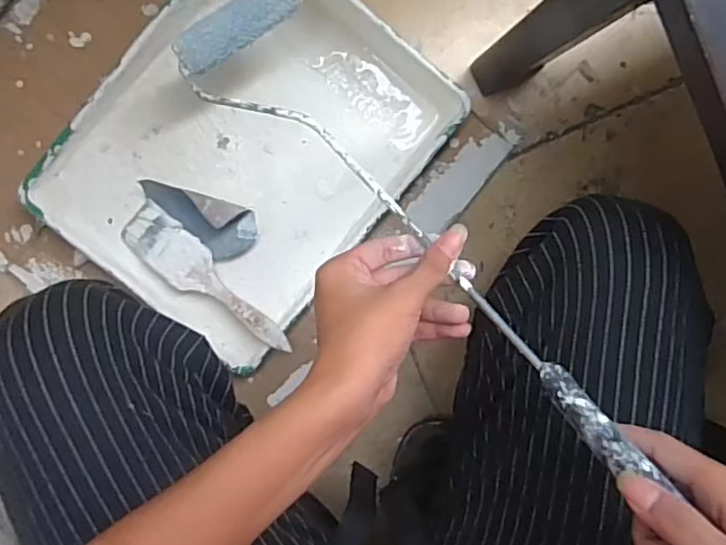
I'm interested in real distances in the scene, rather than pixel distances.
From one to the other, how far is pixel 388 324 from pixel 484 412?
12.8 cm

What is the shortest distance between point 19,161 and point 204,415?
1.303 ft

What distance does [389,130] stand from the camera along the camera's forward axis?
0.676 meters

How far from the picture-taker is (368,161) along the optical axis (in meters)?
0.669

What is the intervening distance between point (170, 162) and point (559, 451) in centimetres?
44.6

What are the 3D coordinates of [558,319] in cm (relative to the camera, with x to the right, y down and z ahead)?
(12.7, 3.1, 41.5)

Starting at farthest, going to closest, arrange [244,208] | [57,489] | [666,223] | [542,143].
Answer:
1. [542,143]
2. [244,208]
3. [666,223]
4. [57,489]

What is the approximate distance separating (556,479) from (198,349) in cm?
25.2

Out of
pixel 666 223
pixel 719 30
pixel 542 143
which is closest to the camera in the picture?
pixel 719 30

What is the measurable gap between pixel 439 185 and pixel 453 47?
150mm

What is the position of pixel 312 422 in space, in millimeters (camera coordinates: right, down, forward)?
(-27, 81, 345)

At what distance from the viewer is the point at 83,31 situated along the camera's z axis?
64.7cm

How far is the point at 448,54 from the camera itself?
0.689 m

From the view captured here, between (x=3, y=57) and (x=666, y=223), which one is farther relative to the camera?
(x=3, y=57)

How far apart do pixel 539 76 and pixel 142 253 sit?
46.1 cm

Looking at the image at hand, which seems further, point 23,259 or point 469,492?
point 23,259

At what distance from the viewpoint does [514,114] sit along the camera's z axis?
27.50 inches

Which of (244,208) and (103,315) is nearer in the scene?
(103,315)

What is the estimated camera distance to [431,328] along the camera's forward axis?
15.81 inches

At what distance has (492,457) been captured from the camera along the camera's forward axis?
1.426ft

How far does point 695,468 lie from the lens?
0.309 m

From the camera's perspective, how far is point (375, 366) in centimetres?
35.5

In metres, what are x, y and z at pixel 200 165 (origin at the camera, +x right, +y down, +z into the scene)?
(-0.162, -0.106, 0.635)
